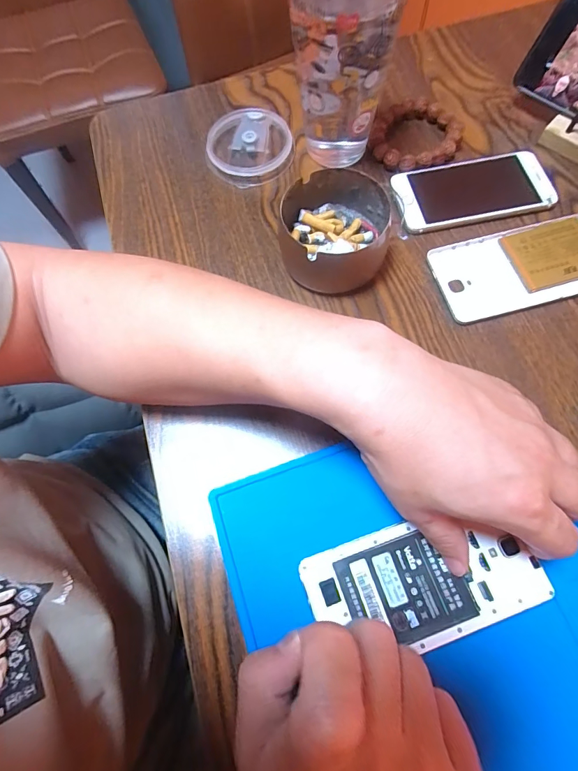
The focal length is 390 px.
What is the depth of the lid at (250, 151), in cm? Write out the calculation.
Edge pixels: (205, 146), (294, 146)
Real span across the view ≈ 8.5 cm
Span in pixels = 294 - 205 = 89 px
Depth = focal length × real span / span in pixels = 390 × 8.5 / 89 = 37.2 cm
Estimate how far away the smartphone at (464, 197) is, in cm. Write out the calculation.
Edge pixels: (398, 206), (548, 176)
Real span across the view ≈ 13.6 cm
Span in pixels = √((548 - 398)² + (206 - 176)²) = 153 px
Depth = focal length × real span / span in pixels = 390 × 13.6 / 153 = 34.7 cm
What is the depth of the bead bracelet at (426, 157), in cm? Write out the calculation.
Edge pixels: (370, 137), (462, 136)
Real span across the view ≈ 8.7 cm
Span in pixels = √((462 - 370)² + (137 - 136)²) = 92 px
Depth = focal length × real span / span in pixels = 390 × 8.7 / 92 = 36.9 cm
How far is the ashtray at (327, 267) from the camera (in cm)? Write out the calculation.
Edge pixels: (334, 169), (334, 295)
Real span across the view ≈ 10.2 cm
Span in pixels = 295 - 169 = 126 px
Depth = focal length × real span / span in pixels = 390 × 10.2 / 126 = 31.6 cm
